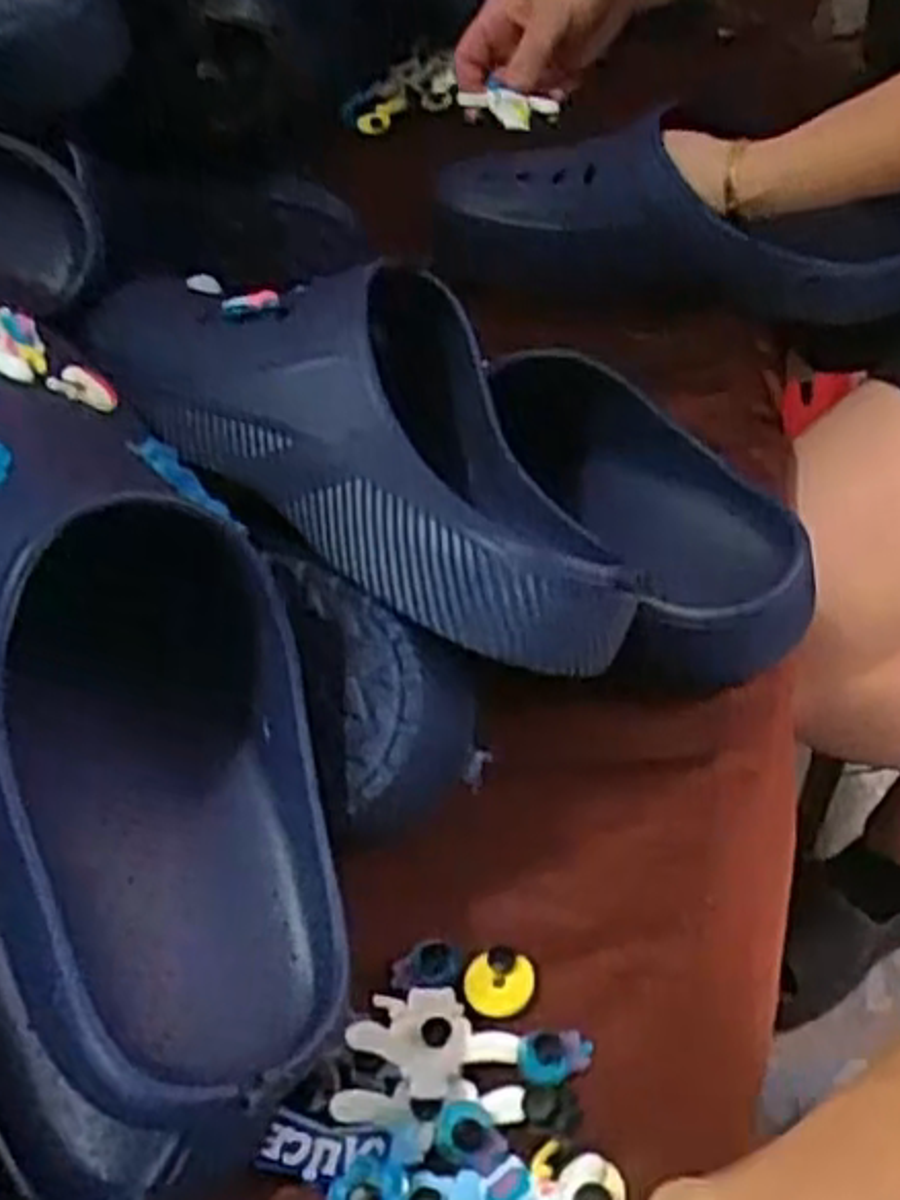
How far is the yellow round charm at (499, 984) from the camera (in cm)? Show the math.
Opposite edges: (461, 984), (537, 984)
Real size ~ 2.7 cm
Size in the image = 537 - 461 = 76 px
Focal length ~ 1250 px
Distance = focal length * real size / size in the image = 1250 * 2.7 / 76 = 44.4 cm
